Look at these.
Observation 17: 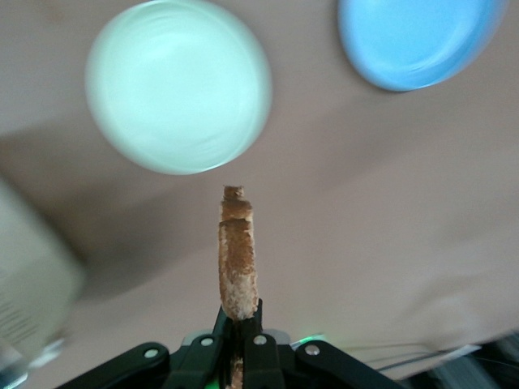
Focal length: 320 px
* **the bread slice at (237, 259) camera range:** 14.8 cm.
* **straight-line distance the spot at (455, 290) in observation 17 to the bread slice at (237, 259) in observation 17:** 64.0 cm.
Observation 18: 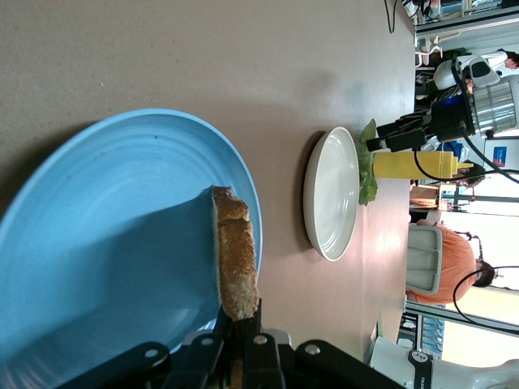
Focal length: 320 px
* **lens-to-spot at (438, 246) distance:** 182.3 cm.
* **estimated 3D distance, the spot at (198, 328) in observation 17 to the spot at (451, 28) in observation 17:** 60.1 cm.
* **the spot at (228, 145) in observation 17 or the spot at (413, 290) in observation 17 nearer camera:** The spot at (228, 145) in observation 17.
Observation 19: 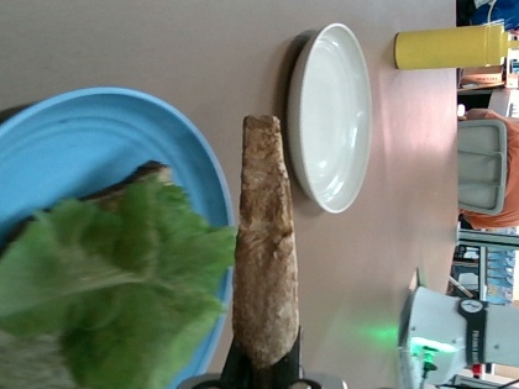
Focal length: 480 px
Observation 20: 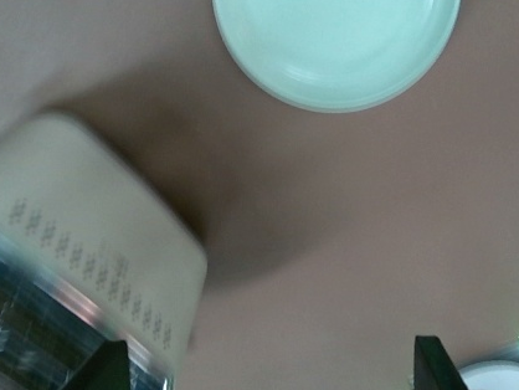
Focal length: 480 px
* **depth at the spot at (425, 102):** 44.0 cm.
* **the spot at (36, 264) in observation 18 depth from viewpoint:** 14.3 cm.
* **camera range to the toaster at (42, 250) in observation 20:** 36.6 cm.
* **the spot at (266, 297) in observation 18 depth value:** 35.1 cm.
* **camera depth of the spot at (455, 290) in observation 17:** 62.3 cm.
